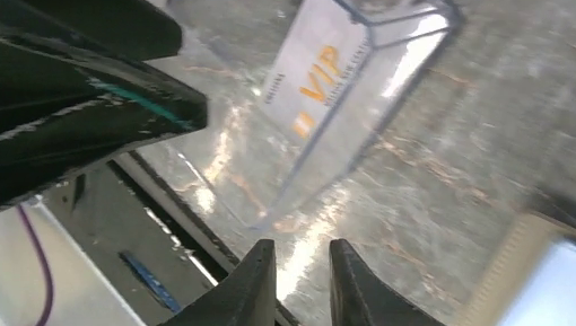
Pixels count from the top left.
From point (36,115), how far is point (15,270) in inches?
21.1 in
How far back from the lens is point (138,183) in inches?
13.8 in
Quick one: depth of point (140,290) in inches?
15.4 in
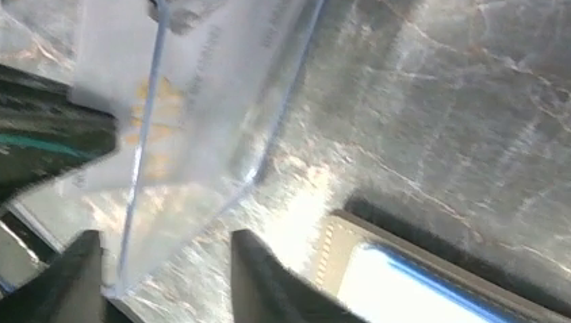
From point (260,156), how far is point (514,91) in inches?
3.0 in
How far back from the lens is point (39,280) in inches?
3.9 in
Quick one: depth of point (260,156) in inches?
7.4 in
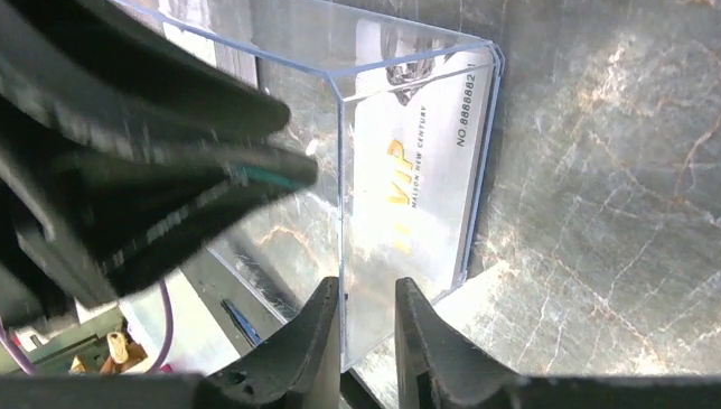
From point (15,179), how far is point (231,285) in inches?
11.6 in
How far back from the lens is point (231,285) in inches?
15.2 in
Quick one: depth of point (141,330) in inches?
32.5 in
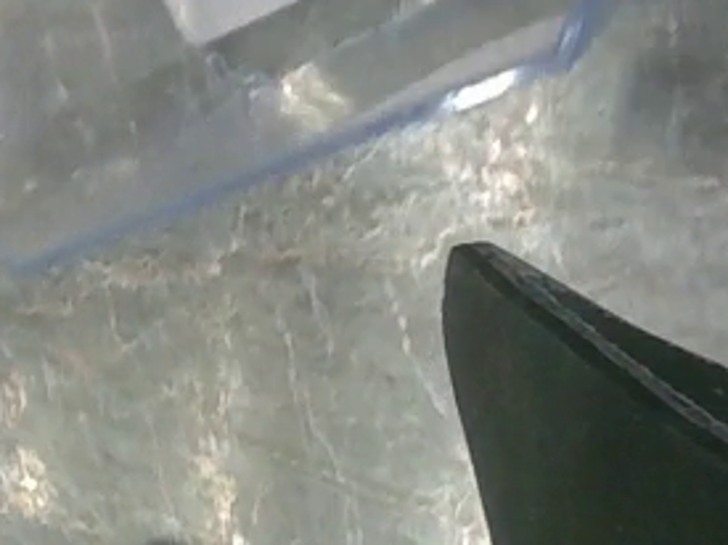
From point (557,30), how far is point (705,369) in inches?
2.8 in
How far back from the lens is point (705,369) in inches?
4.3 in
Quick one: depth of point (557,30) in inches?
6.6 in
